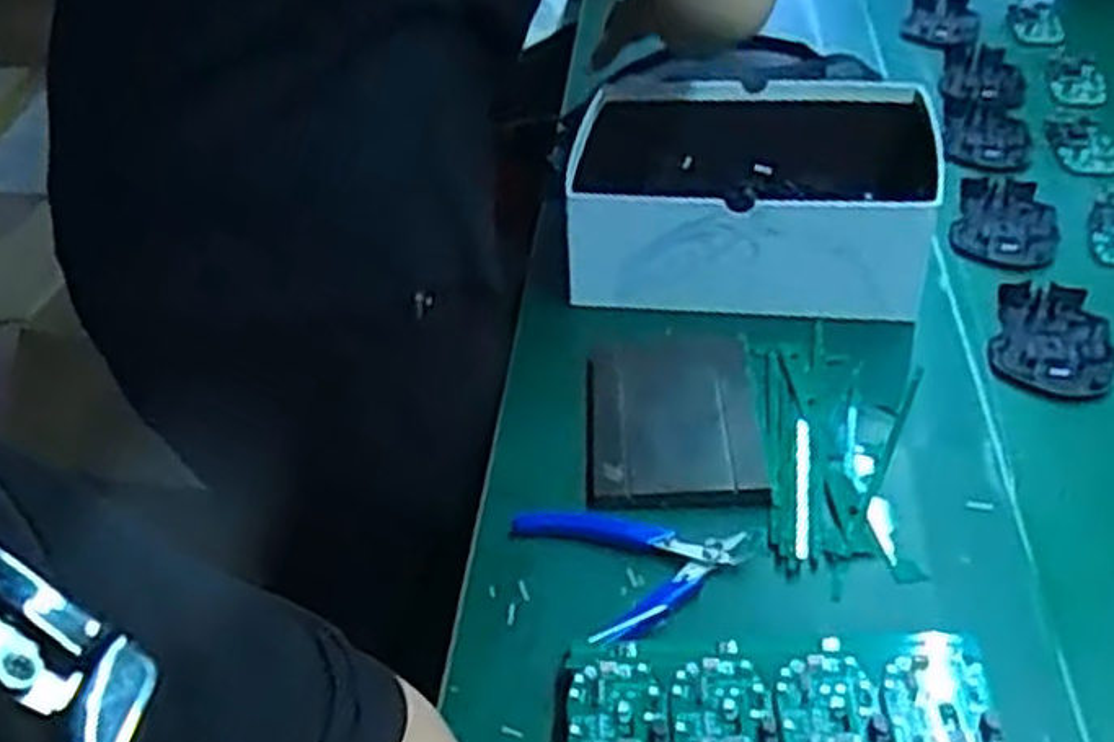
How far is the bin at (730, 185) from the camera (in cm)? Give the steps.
Endpoints: (565, 192), (943, 199)
Physical size ≈ 26.4 cm
Size in pixels = √((943 - 565)² + (199 - 192)²) = 378 px
Focal length ≈ 1130 px
Depth = focal length · physical size / size in pixels = 1130 · 26.4 / 378 = 78.9 cm
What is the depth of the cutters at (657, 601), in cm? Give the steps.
Endpoints: (509, 530), (738, 565)
Physical size ≈ 12.3 cm
Size in pixels = √((738 - 509)² + (565 - 530)²) = 232 px
Depth = focal length · physical size / size in pixels = 1130 · 12.3 / 232 = 59.9 cm
